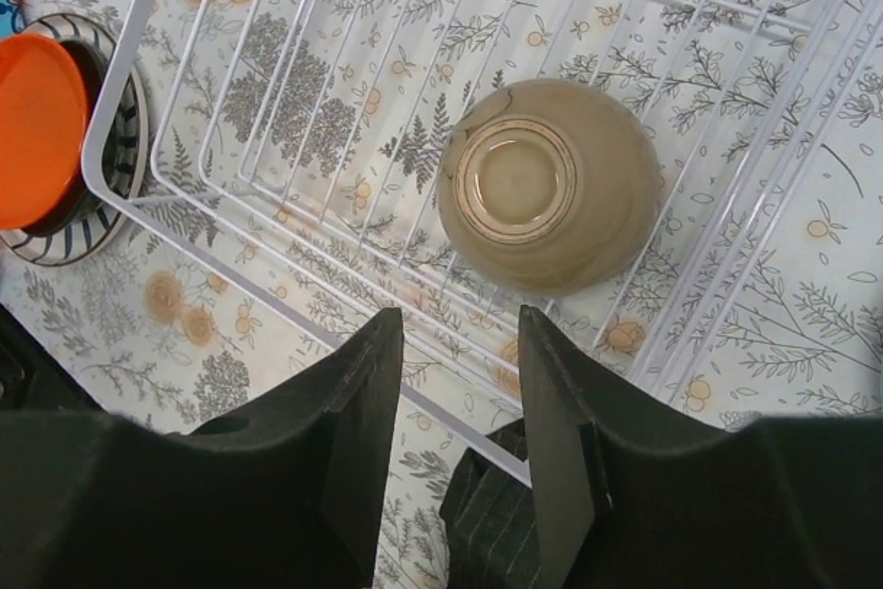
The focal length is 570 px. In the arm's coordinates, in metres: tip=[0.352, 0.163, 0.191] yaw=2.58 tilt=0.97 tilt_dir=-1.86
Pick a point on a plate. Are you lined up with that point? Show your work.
Plate: pixel (89, 234)
Going straight down, the gripper lands at: (566, 297)
Error right in the picture ≈ -0.382 m
Error up in the picture ≈ 0.042 m
Picture right, in the arm's axes = (cos(yaw), sin(yaw)) = (cos(2.58), sin(2.58)) = (-0.846, 0.533)
Picture up, in the arm's axes = (-sin(yaw), cos(yaw)) = (-0.533, -0.846)
Move = error right * picture right + error up * picture up = -0.382 * (-0.846, 0.533) + 0.042 * (-0.533, -0.846) = (0.301, -0.239) m
Goal = tip + move = (0.352, 0.163) + (0.301, -0.239) = (0.653, -0.076) m
Length of the move = sqrt(0.301^2 + (-0.239)^2) = 0.384 m
Lined up (within 0.02 m)? 0.384 >= 0.02, so no
